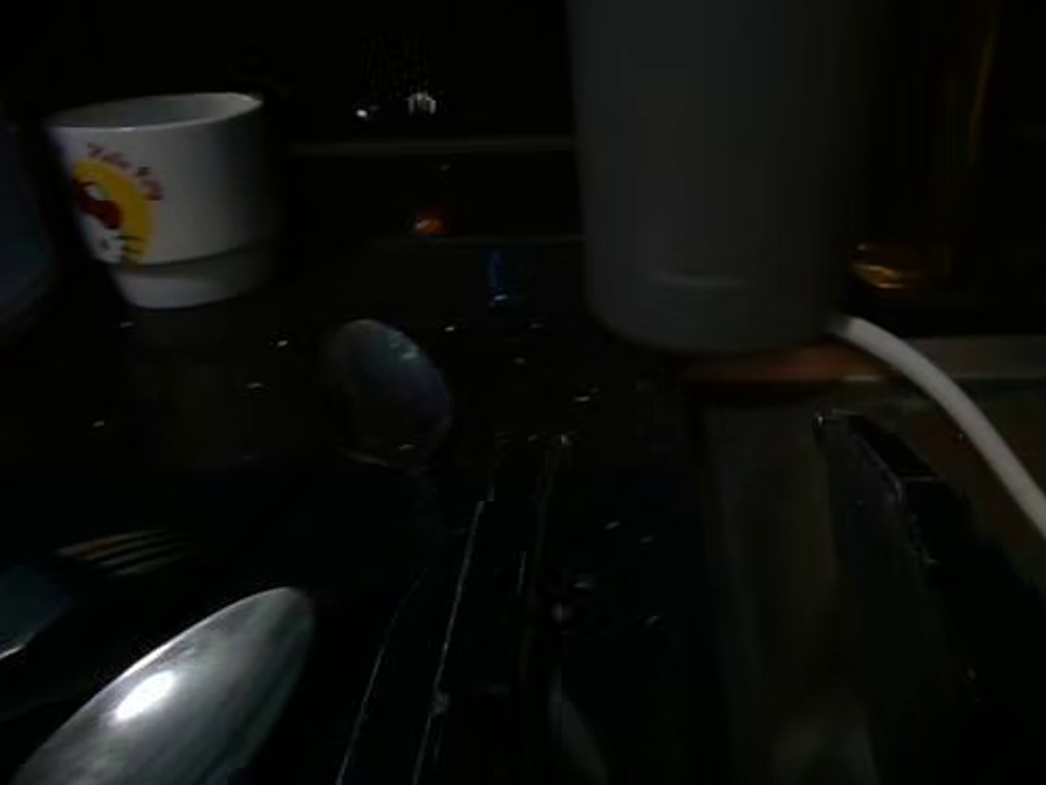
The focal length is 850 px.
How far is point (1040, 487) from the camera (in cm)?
34.0
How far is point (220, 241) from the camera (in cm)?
36.3
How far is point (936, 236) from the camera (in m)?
0.361
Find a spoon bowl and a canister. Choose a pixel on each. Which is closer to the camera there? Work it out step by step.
Spoon bowl: at (159, 723), depth ≈ 15.1 cm
Canister: at (723, 86), depth ≈ 27.5 cm
Compare the depths: 15.1 < 27.5
Answer: spoon bowl
